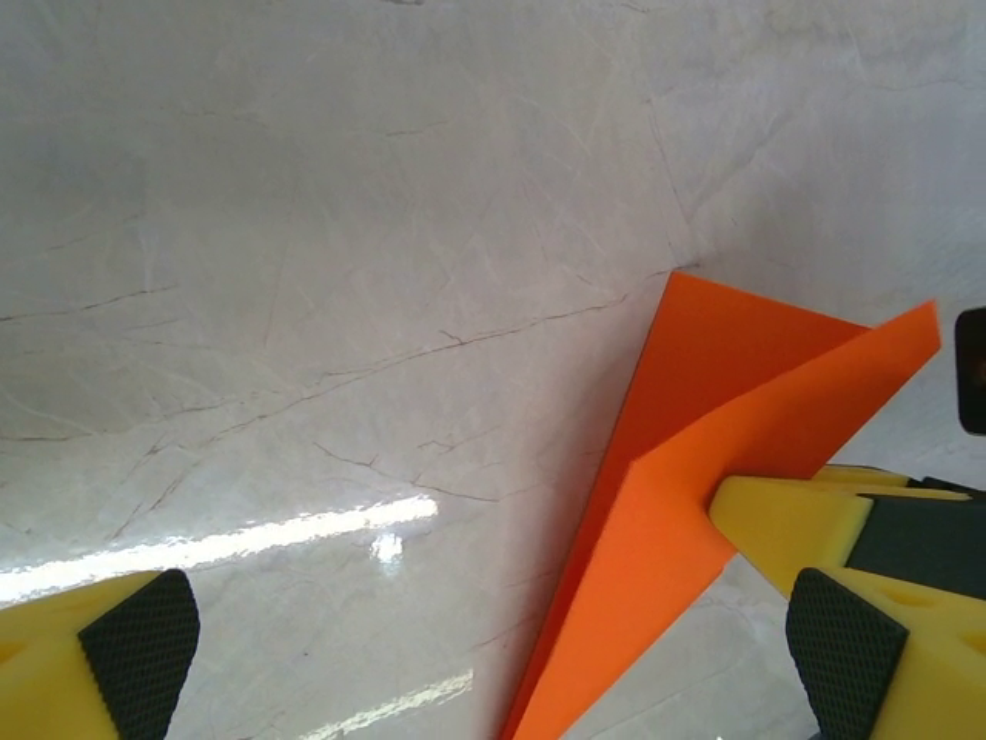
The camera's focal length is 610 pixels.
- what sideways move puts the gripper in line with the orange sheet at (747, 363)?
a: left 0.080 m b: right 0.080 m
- b
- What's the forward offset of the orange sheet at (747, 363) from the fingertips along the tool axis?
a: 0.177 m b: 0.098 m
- b
